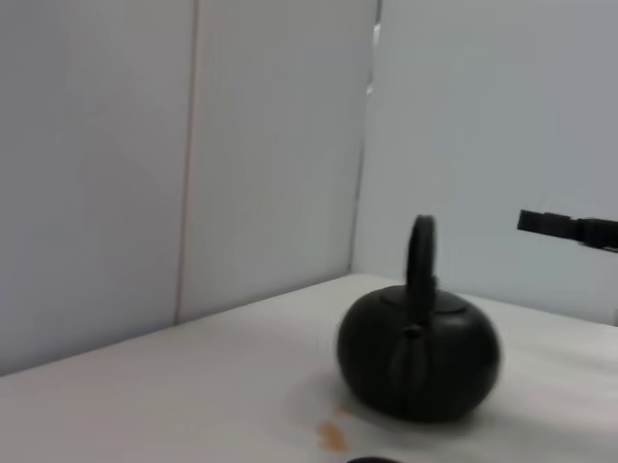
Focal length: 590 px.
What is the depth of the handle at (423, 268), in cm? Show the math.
True size ≈ 1.9 cm
Endpoints: (407, 268), (433, 268)
Size in pixels = 433 - 407 = 26 px
Distance from the camera = focal length × true size / size in pixels = 590 × 1.9 / 26 = 43.1 cm
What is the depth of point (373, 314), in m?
0.45
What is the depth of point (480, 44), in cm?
84.5
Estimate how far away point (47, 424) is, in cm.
40.9
